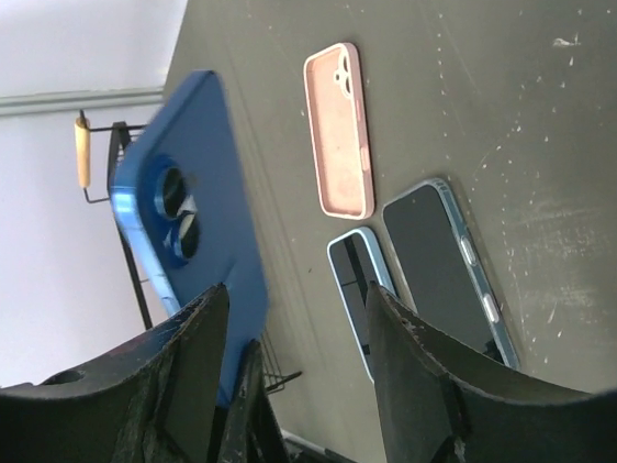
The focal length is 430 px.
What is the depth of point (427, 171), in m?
0.320
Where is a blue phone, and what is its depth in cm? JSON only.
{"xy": [178, 188], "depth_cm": 12.7}
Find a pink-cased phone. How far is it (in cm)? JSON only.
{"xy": [332, 70], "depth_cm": 38.8}
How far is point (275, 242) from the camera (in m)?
0.591
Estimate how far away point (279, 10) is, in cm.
44.8
